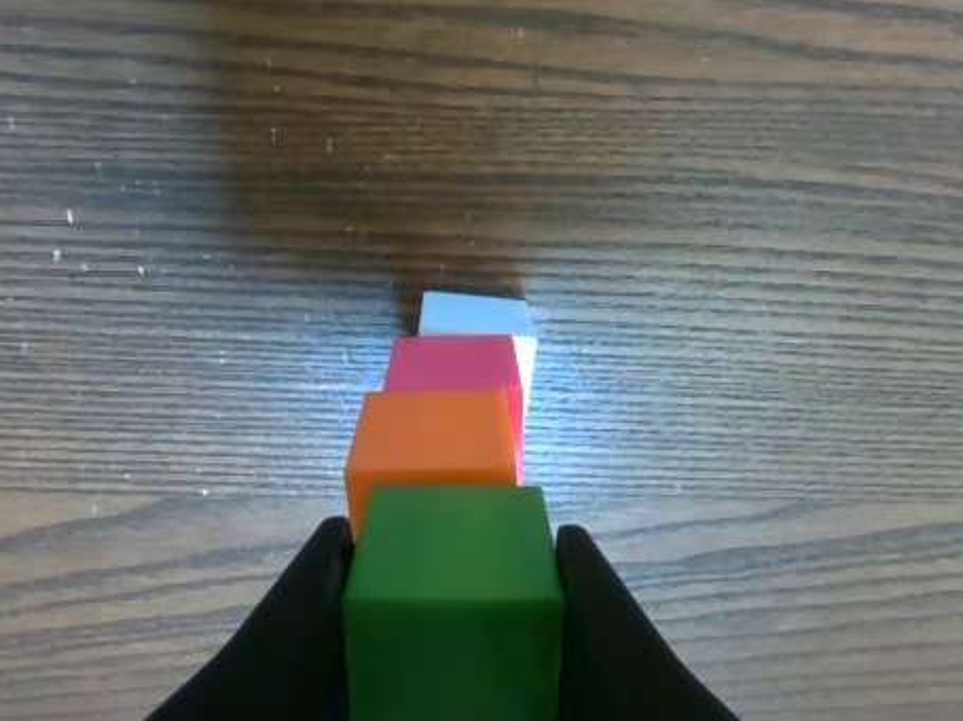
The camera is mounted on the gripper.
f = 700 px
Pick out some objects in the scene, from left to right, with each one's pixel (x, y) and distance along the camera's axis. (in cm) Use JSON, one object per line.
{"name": "pink block", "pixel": [415, 362], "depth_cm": 13.1}
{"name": "orange block", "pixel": [420, 436], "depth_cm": 10.5}
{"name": "light blue block", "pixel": [441, 313], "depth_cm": 16.8}

